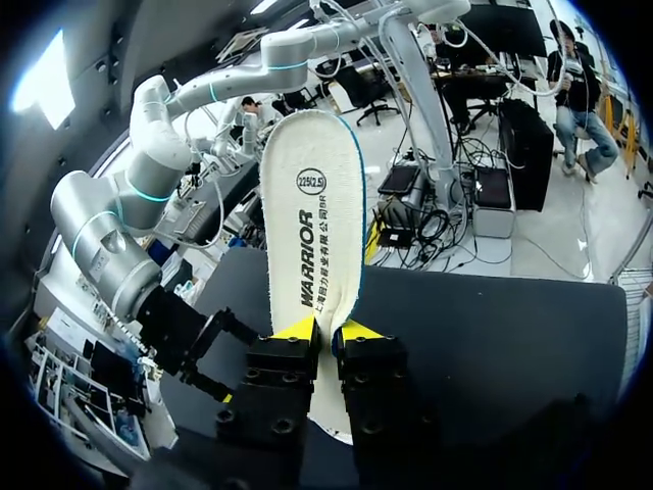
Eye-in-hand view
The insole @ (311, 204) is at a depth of 10.6cm.
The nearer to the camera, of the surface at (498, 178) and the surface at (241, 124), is the surface at (498, 178).
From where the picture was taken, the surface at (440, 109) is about 74.3cm away.
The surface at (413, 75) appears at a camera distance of 61.8cm.
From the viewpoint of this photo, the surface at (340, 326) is 10.0cm away.
